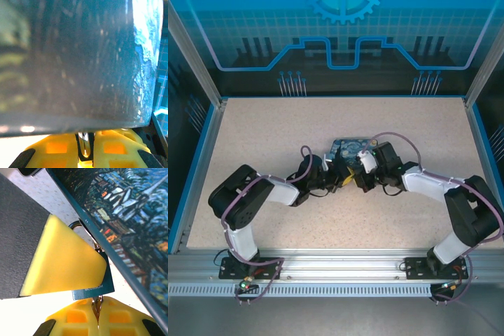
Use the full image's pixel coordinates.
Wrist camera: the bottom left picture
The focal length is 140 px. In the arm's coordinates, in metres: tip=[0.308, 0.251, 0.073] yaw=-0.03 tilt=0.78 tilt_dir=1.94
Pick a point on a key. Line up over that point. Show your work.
Key: at (97, 303)
Going straight down, the gripper lands at: (118, 297)
Error right in the picture ≈ 0.005 m (measured in the arm's xy plane; from this camera angle, the point appears left of the landing spot)
Error up in the picture ≈ 0.002 m
Picture right, in the arm's axes = (cos(yaw), sin(yaw)) = (cos(-0.03), sin(-0.03)) = (1.000, -0.030)
Picture up, in the arm's axes = (-sin(yaw), cos(yaw)) = (0.030, 1.000)
Move = error right · picture right + error up · picture up = 0.005 · (1.000, -0.030) + 0.002 · (0.030, 1.000) = (0.005, 0.002) m
Target = tip + move = (0.308, 0.251) + (0.005, 0.002) = (0.313, 0.253) m
Distance to move = √(0.005² + 0.002²) = 0.005 m
Lined up before the move (within 0.02 m)? 0.005 < 0.02, so yes
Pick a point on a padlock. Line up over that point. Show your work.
Padlock: at (93, 289)
Going straight down, the gripper lands at: (118, 297)
Error right in the picture ≈ 0.005 m (measured in the arm's xy plane; from this camera angle, the point appears left of the landing spot)
Error up in the picture ≈ 0.010 m
Picture right, in the arm's axes = (cos(yaw), sin(yaw)) = (cos(-0.03), sin(-0.03)) = (1.000, -0.030)
Picture up, in the arm's axes = (-sin(yaw), cos(yaw)) = (0.030, 1.000)
Move = error right · picture right + error up · picture up = 0.005 · (1.000, -0.030) + 0.010 · (0.030, 1.000) = (0.005, 0.010) m
Target = tip + move = (0.308, 0.251) + (0.005, 0.010) = (0.313, 0.261) m
Distance to move = √(0.005² + 0.010²) = 0.011 m
Lined up before the move (within 0.02 m)? 0.011 < 0.02, so yes
